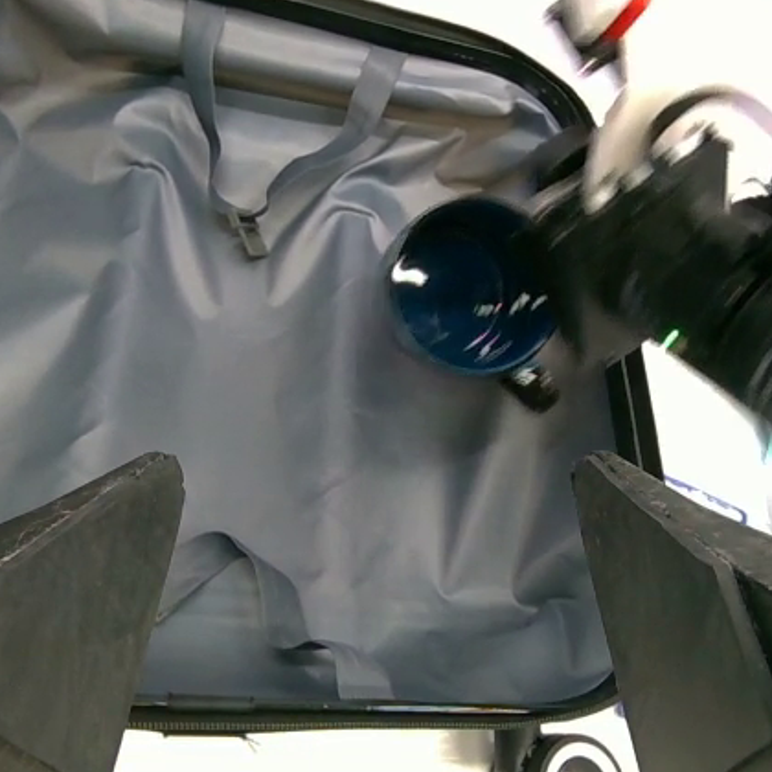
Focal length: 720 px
(1) If the image were spun a whole turn in its own plane, would the blue cup at (467, 304) lie to the left or right of the luggage at (120, 170)?
A: left B: right
Solution: B: right
(2) If the photo is revealed on screen with an upward wipe, which of the blue cup at (467, 304) or the luggage at (120, 170) shows up first?
A: the blue cup B: the luggage
Solution: A: the blue cup
(3) Viewed upside down, would the luggage at (120, 170) look lower in the photo than the blue cup at (467, 304)?
A: no B: yes
Solution: B: yes
